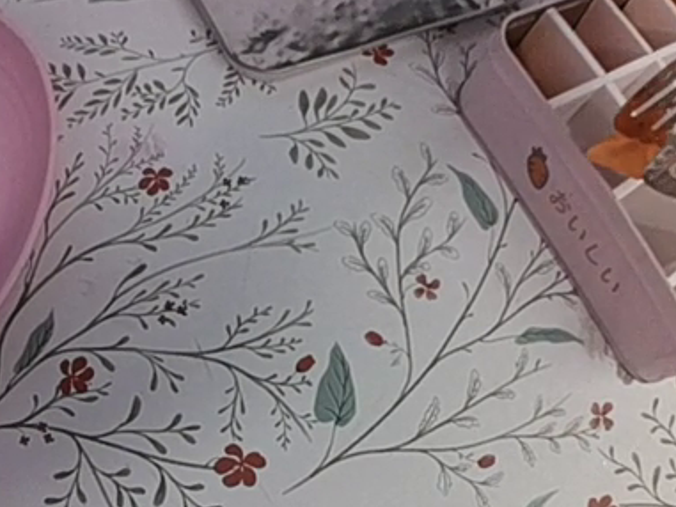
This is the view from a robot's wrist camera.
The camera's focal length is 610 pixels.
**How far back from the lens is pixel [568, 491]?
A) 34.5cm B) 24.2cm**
B) 24.2cm

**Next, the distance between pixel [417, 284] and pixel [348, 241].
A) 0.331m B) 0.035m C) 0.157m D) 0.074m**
B) 0.035m

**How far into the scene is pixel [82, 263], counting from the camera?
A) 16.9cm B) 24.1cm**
B) 24.1cm

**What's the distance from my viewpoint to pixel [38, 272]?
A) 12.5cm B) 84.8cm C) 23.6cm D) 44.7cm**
C) 23.6cm

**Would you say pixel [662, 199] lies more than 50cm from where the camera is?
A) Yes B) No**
B) No

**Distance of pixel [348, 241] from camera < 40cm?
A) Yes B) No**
A) Yes

